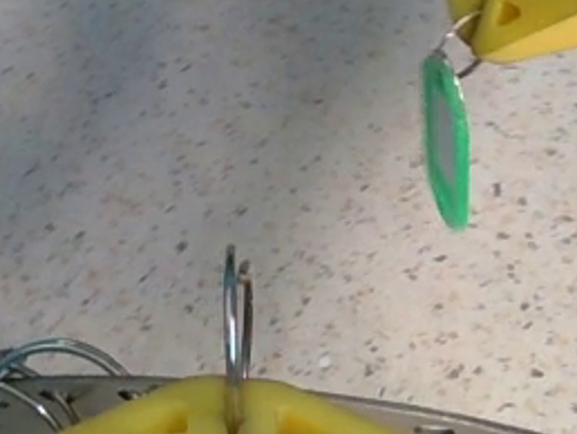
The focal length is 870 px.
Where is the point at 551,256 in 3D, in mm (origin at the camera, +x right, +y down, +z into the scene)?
(85, 12, 294)

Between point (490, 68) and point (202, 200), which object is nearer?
point (202, 200)

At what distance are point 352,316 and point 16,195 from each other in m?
0.13

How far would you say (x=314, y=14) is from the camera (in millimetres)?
349

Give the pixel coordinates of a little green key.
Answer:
[446,139]

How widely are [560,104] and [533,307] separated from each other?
81 mm

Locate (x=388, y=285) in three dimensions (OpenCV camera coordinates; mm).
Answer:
(32, 21, 292)

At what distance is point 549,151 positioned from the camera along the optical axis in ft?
1.03

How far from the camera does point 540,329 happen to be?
0.926 feet

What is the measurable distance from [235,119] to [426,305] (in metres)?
0.10

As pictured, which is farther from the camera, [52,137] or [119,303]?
[52,137]

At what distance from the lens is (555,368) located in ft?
0.91

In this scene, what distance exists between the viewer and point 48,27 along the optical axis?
35.1cm

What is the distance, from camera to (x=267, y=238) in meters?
0.30

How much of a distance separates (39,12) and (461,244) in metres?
0.20

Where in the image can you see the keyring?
(244,325)

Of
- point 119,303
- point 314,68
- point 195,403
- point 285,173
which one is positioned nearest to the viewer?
point 195,403

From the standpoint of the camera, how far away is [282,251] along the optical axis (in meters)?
0.30

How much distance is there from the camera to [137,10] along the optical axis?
0.35 meters
